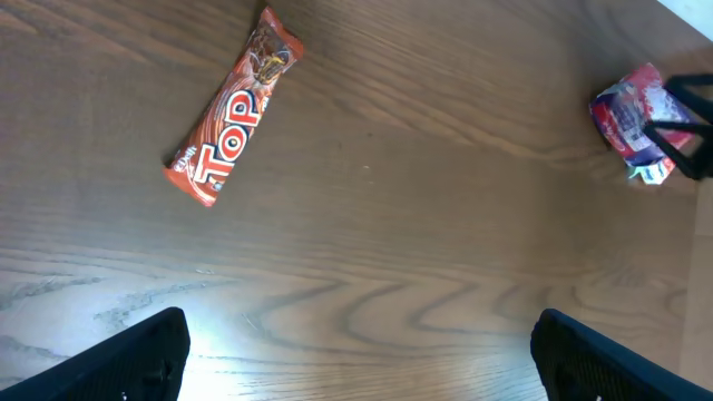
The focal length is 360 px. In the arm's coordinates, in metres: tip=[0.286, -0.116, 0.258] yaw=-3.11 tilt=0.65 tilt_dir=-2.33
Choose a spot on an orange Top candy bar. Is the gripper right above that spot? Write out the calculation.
Orange Top candy bar: at (204, 160)
Going straight down, the gripper lands at: (218, 232)
Offset right in the picture ≈ -0.015 m
Offset up in the picture ≈ 0.063 m
Picture right, in the arm's axes = (cos(yaw), sin(yaw)) = (cos(-3.11), sin(-3.11)) = (-1.000, -0.032)
Picture up, in the arm's axes = (-sin(yaw), cos(yaw)) = (0.032, -1.000)
Move = offset right × picture right + offset up × picture up = -0.015 × (-1.000, -0.032) + 0.063 × (0.032, -1.000) = (0.017, -0.063) m
Goal = tip + move = (0.286, -0.116) + (0.017, -0.063) = (0.303, -0.179) m
Distance to move = √(0.017² + (-0.063)²) = 0.065 m
Lined up (within 0.02 m)? 0.065 ≥ 0.02, so no
